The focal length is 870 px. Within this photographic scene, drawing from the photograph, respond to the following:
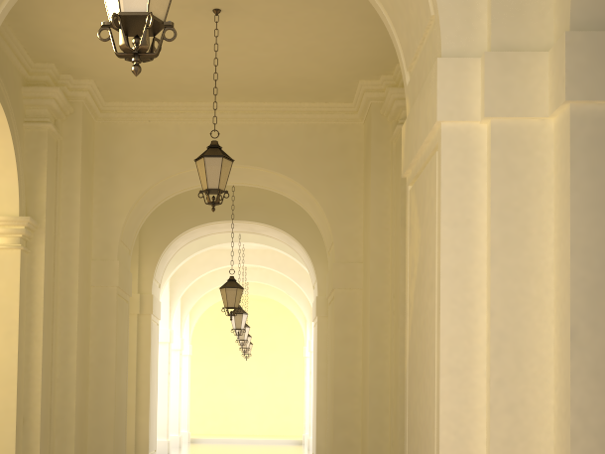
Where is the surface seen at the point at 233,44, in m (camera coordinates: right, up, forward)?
(-0.96, 2.47, 12.41)

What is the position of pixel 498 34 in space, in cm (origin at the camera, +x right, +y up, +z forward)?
(127, 123, 606)

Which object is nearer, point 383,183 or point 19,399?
point 19,399

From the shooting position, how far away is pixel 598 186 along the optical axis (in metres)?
5.58

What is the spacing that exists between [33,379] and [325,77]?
6.27m

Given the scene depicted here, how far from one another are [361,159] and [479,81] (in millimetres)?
8745

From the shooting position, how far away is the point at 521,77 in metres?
5.97

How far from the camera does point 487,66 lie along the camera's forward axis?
19.6 feet

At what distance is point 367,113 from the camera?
569 inches

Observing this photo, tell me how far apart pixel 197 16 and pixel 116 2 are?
7392 mm

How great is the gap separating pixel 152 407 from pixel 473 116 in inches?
558

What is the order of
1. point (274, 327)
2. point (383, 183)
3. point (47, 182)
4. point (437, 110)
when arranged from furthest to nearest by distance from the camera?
point (274, 327)
point (383, 183)
point (47, 182)
point (437, 110)

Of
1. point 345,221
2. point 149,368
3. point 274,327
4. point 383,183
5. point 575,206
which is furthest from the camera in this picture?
point 274,327

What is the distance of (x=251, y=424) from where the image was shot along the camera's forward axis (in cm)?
3979

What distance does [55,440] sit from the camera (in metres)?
12.7

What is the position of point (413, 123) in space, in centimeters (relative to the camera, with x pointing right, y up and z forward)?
(84, 77, 695)

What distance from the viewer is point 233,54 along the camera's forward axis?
12754 millimetres

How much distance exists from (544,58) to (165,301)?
890 inches

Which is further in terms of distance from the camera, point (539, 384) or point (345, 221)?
point (345, 221)

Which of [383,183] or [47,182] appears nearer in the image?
[47,182]

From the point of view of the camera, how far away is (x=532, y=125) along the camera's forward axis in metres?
5.95

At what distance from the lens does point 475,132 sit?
603 centimetres

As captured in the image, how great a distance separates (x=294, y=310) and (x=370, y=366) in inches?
885
